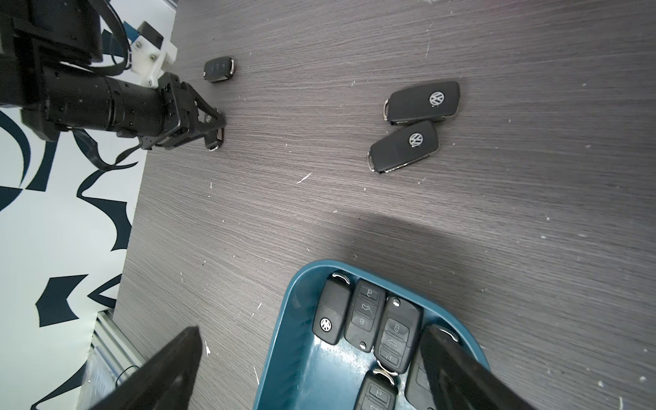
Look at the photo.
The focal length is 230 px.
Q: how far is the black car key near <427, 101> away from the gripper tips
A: 222mm
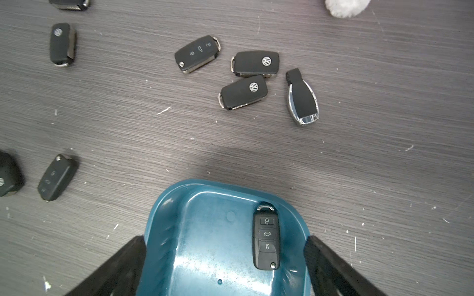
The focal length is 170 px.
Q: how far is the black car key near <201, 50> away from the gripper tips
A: 241mm
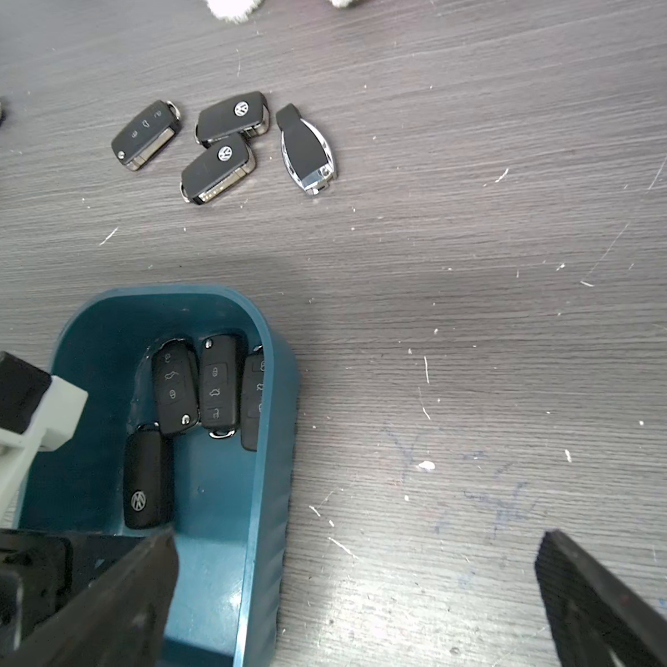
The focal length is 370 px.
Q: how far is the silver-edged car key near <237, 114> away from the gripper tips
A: 332mm
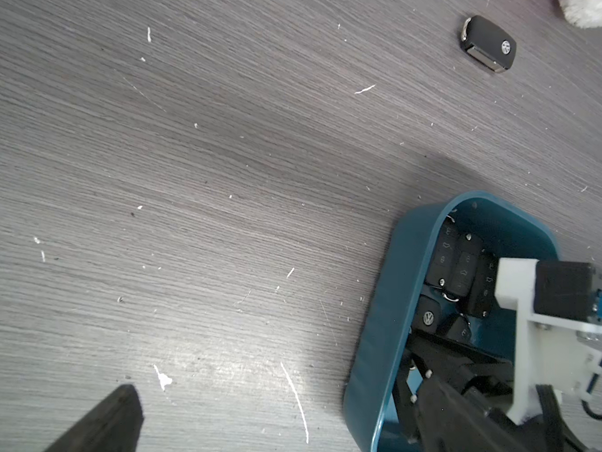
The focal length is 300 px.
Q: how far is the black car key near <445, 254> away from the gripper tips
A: 256mm
